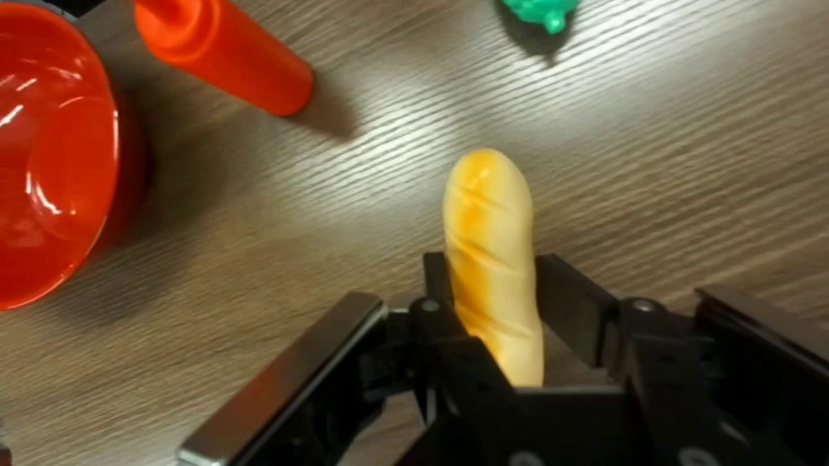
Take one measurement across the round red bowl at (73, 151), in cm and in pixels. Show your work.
Actual size ≈ 11.7 cm
Edges: (73, 26), (73, 273)
Apparent size = 273 - 26 = 247 px
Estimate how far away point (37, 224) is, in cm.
29.0
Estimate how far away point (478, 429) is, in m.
0.07
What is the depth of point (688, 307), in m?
0.21
